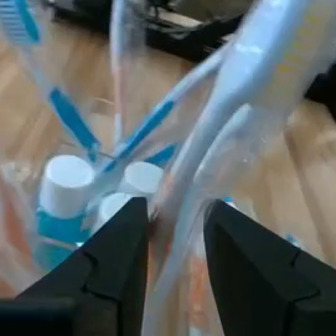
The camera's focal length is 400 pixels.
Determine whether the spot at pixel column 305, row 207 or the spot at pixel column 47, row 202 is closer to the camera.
the spot at pixel column 47, row 202
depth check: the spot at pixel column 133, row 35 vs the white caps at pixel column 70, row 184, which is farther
the spot at pixel column 133, row 35
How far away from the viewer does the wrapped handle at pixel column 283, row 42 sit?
110 millimeters
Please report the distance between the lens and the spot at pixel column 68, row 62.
468 millimeters
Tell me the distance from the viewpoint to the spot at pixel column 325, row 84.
601 millimeters
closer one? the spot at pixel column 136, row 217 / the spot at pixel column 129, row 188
the spot at pixel column 136, row 217
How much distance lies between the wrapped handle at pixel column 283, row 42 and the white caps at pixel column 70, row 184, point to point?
112 millimeters
